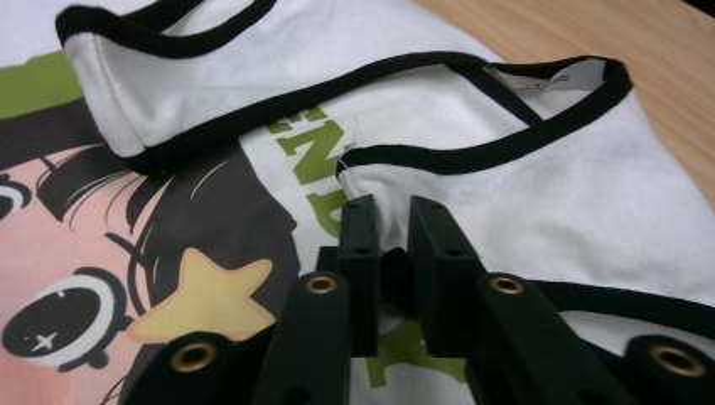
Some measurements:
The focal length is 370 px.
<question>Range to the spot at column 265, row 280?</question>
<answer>10.7 cm</answer>
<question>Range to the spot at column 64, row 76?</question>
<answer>14.0 cm</answer>
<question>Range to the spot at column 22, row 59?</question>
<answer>14.2 cm</answer>
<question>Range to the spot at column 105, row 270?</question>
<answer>10.2 cm</answer>
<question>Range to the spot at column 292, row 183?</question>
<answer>12.6 cm</answer>
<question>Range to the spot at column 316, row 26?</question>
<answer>17.6 cm</answer>
